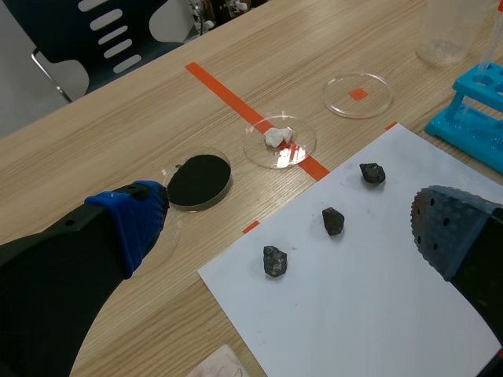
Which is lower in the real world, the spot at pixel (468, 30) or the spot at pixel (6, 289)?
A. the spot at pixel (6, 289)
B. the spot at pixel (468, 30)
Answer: B
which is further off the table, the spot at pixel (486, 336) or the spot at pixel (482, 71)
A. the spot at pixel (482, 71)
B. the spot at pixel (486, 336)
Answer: A
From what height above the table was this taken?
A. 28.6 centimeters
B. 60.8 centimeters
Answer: A
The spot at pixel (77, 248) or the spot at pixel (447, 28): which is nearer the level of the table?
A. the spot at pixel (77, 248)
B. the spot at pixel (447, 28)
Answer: B
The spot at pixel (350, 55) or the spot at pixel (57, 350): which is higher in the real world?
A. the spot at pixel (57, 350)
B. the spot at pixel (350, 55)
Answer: A
